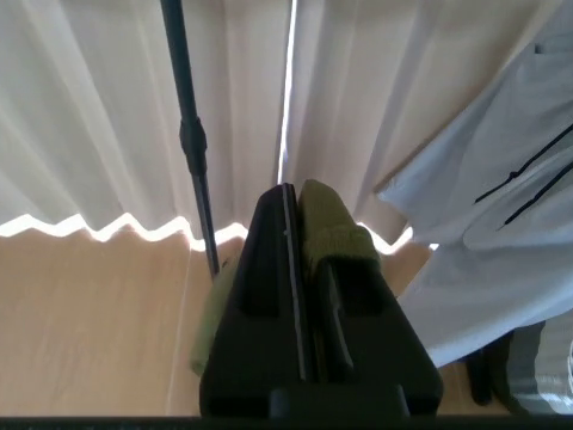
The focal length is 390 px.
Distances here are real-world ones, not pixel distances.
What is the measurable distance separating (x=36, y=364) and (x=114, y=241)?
429 mm

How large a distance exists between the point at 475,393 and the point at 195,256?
93.0 centimetres

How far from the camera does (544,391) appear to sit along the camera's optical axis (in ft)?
2.700

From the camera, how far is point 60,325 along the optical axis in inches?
45.94

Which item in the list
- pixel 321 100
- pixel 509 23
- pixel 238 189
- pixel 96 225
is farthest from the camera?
pixel 96 225

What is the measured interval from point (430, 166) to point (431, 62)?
0.280 metres

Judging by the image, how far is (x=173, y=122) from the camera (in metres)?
0.833

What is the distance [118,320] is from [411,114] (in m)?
1.011

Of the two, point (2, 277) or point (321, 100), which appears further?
point (2, 277)

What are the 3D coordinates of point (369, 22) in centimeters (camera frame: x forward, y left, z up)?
(62.3, -13.1, 30.5)

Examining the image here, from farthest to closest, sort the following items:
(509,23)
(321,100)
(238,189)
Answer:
(238,189) > (321,100) > (509,23)

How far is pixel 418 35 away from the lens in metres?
0.643

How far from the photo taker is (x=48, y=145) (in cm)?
91.3

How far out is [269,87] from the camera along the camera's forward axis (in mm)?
735

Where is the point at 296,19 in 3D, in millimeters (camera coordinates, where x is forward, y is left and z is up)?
(619, -16, 309)

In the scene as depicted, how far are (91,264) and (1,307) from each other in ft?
0.956

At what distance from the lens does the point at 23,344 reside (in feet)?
3.720

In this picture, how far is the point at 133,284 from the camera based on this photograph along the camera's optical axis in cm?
124.2

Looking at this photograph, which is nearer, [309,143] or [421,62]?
[421,62]

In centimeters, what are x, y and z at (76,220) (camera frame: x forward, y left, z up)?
(124.2, 68.4, -1.7)

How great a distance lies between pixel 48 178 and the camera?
1.030 m

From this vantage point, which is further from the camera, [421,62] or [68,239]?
[68,239]

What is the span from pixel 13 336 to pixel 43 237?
335 millimetres
